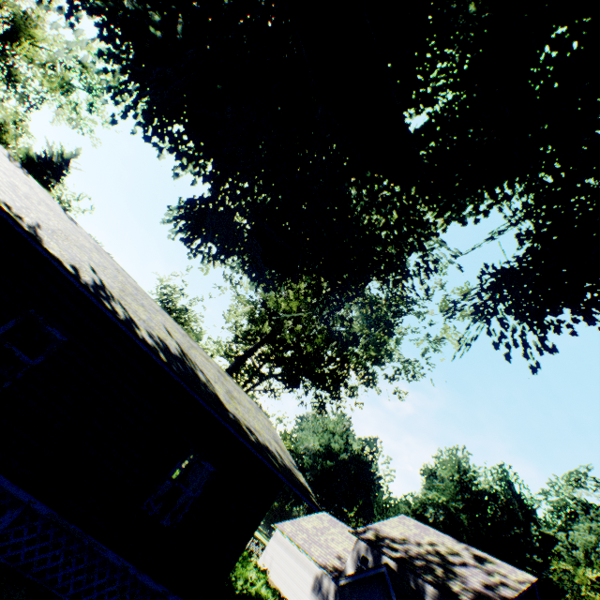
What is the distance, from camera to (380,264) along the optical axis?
14.1m

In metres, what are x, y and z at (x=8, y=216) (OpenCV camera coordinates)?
(-5.62, -1.62, 5.79)

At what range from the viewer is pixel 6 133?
4147 cm

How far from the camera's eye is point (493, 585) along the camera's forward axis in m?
20.2

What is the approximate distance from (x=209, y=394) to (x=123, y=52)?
35.7 ft

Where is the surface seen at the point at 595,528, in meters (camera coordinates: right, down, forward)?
(41.38, 31.94, 41.97)

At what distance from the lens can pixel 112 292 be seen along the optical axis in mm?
7762

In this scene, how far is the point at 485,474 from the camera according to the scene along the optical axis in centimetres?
5419

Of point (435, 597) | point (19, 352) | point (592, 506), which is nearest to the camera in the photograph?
point (19, 352)

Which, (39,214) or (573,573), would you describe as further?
(573,573)

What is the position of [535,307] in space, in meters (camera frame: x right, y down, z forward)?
(5.25, 0.18, 6.68)

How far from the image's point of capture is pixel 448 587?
19.8m

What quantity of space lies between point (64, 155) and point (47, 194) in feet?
80.2

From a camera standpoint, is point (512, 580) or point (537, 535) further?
point (537, 535)

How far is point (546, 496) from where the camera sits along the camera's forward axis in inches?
2015

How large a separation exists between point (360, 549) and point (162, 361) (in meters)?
28.0

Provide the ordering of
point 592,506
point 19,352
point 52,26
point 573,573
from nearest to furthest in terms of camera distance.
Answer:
1. point 19,352
2. point 52,26
3. point 573,573
4. point 592,506

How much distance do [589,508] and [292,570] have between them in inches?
2049

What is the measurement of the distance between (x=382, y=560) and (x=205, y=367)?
24244 millimetres

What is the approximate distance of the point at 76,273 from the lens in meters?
6.33

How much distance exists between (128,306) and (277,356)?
2458 centimetres

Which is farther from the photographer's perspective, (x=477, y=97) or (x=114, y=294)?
(x=477, y=97)

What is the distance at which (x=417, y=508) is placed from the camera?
52.8 meters
